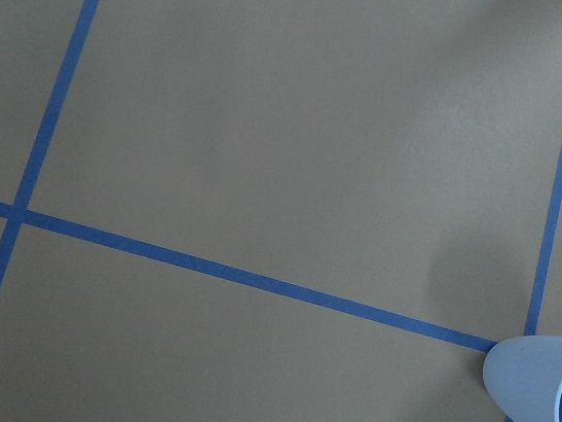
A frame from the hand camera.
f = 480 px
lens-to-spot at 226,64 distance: 0.372 m
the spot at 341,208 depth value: 0.370 m
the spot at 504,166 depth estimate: 0.388 m
